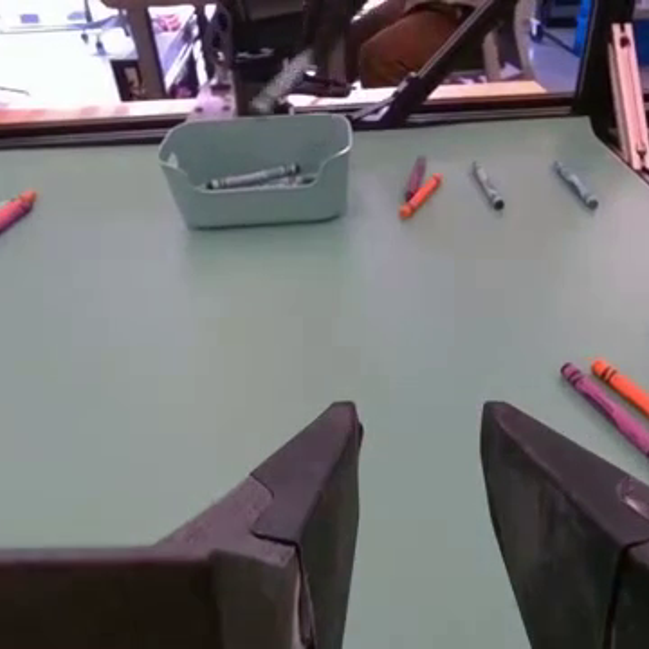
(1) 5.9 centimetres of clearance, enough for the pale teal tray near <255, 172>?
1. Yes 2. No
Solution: 2. No
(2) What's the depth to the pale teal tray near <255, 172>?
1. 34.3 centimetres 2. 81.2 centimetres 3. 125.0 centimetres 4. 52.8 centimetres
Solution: 4. 52.8 centimetres
